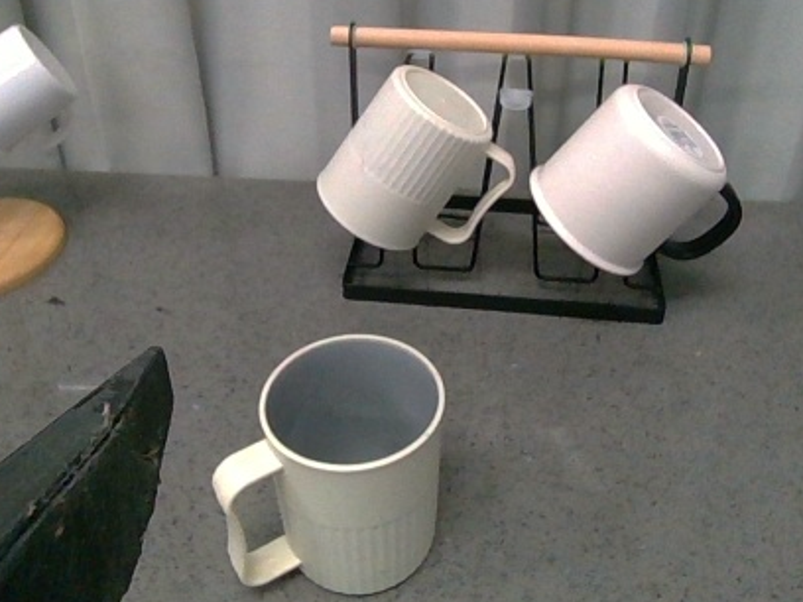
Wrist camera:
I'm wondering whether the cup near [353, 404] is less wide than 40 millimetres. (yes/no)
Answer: No.
